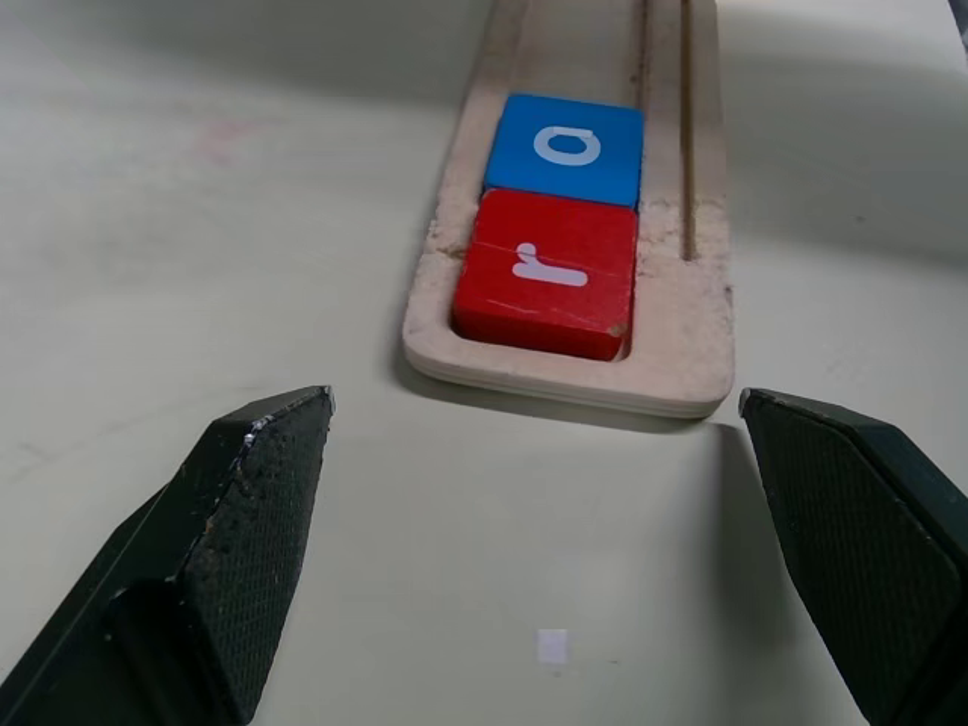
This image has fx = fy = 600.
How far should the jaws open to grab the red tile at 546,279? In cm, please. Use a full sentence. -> The breadth of the red tile at 546,279 is about 3.1 centimeters.
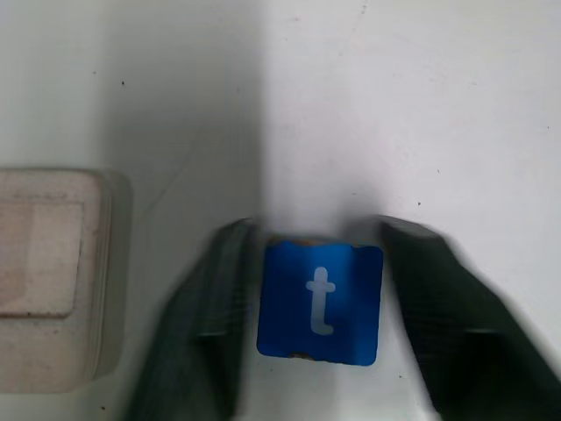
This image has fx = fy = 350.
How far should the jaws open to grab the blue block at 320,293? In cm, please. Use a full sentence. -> The breadth of the blue block at 320,293 is about 3.2 centimeters.
